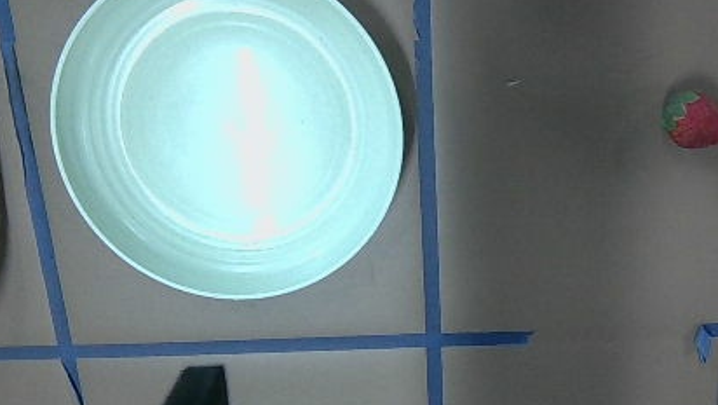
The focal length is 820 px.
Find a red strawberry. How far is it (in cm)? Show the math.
Location: (696, 121)
Endpoints: (698, 93), (698, 147)
Span in pixels = 147 − 93 = 54 px
Physical span ≈ 3.0 cm
Depth = focal length × physical span ÷ span in pixels = 820 × 3.0 ÷ 54 = 45.6 cm
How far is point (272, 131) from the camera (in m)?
0.47
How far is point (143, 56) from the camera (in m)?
0.46
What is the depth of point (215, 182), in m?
0.48
